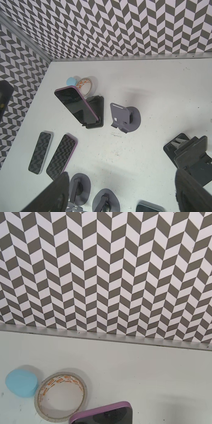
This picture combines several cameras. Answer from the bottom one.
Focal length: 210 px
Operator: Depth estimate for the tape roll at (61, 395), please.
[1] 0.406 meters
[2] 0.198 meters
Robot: 1
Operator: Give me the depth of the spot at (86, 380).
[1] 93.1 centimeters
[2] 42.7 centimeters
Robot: 2
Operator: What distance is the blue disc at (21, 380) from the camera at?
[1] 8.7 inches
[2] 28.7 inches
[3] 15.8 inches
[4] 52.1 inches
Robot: 3
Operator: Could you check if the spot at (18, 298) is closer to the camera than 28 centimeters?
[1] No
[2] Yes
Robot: 1
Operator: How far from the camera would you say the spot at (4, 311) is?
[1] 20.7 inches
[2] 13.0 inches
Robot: 1
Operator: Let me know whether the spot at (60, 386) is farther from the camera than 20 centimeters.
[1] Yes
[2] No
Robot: 1
